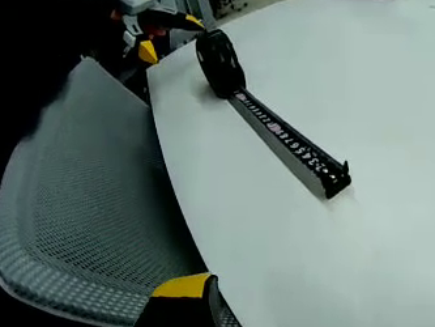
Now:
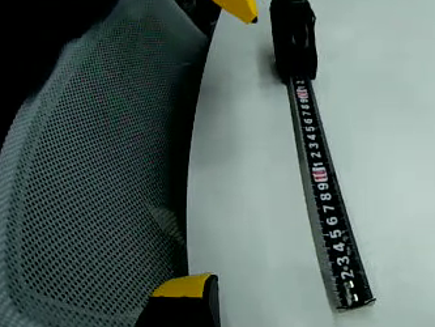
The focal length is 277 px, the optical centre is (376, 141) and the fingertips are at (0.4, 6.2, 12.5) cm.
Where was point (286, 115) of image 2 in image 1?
[237, 118]
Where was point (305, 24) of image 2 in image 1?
[228, 48]
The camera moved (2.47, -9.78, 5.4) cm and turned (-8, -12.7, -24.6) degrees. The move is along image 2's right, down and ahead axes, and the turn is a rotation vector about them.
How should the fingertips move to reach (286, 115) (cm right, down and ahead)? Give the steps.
In image 1: (237, 118)
Lens distortion: too large to triangulate
Estimated depth: about 25.9 cm
Right of the camera: about -8.7 cm
Down from the camera: about -2.5 cm
From the fingertips = (right, down, depth) - fingertips = (-8.7, -2.5, 25.9) - (0.4, 6.2, 12.5) = (-9.1, -8.7, 13.4) cm
If I closed now, would that point be between the fingertips? no
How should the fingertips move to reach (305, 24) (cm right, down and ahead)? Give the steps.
In image 1: (228, 48)
Lens distortion: too large to triangulate
Estimated depth: about 26.2 cm
Right of the camera: about -7.3 cm
Down from the camera: about -12.1 cm
From the fingertips = (right, down, depth) - fingertips = (-7.3, -12.1, 26.2) - (0.4, 6.2, 12.5) = (-7.7, -18.3, 13.7) cm
If I closed now, would that point be between the fingertips? no
